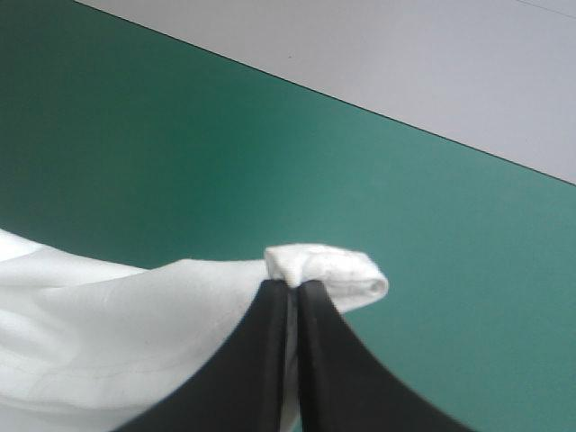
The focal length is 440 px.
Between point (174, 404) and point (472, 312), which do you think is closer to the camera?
point (174, 404)

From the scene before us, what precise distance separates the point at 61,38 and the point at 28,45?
3.7cm

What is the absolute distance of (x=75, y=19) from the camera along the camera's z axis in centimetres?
54.0

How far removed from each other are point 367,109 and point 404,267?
193 millimetres

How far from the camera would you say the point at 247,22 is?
0.567m

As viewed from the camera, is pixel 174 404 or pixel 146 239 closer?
pixel 174 404

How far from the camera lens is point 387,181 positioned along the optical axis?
1.452ft

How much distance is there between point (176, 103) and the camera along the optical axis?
18.87 inches

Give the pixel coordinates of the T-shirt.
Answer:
[328,268]

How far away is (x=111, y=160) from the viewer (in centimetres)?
43.5

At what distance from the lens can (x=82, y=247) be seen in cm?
38.4

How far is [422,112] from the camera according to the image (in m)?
0.505

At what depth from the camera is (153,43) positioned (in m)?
0.527

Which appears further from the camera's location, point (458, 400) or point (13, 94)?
point (13, 94)

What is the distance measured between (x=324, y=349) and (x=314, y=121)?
16.19 inches

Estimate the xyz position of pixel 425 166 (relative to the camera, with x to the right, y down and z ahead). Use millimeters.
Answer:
(141, -30, 455)

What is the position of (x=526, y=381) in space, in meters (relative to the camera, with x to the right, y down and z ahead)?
(0.185, 0.144, 0.346)

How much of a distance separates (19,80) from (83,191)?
0.563ft
